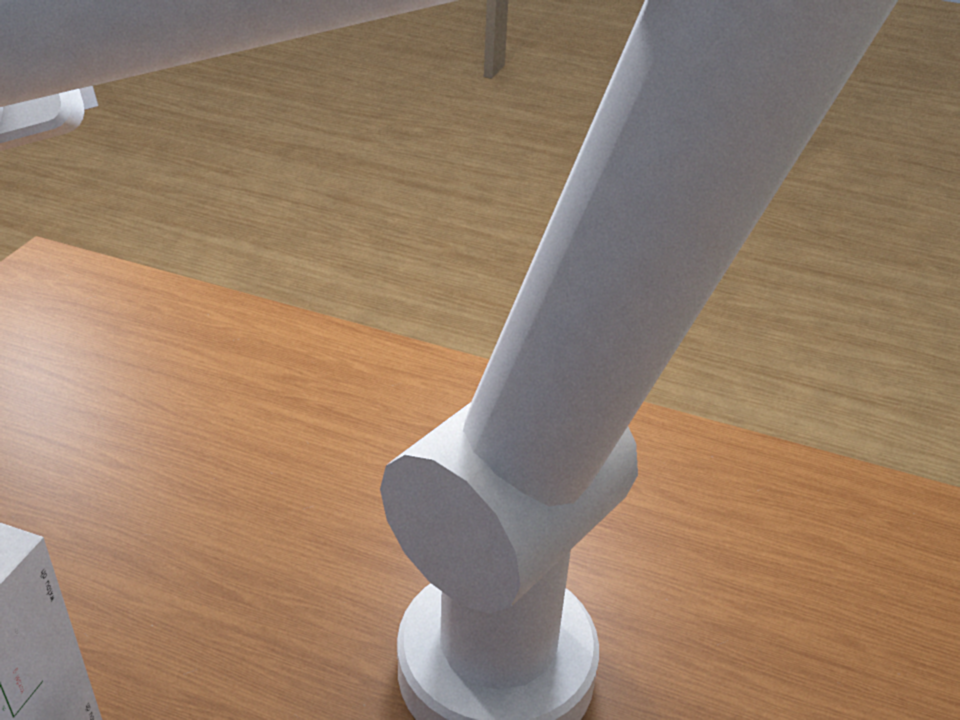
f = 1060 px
Question: I need to know if the surface at column 669, row 265 is closer than 0.2 metres to the camera.
Answer: no

Question: Which is the closer of the two, the surface at column 227, row 194 or the surface at column 405, row 545? Answer in a sentence.
Answer: It's the surface at column 405, row 545.

Question: Distance between the surface at column 107, row 604 and the surface at column 128, row 674 please
Tell me briefly.
Answer: Just about 0.062 metres.

Question: depth of the surface at column 61, row 686
Tell me briefly.
Answer: Depth: 0.595 metres.

Question: Camera-to-surface at column 128, row 674 range? Tell me briefly.
Answer: Roughly 0.680 metres from the viewpoint.

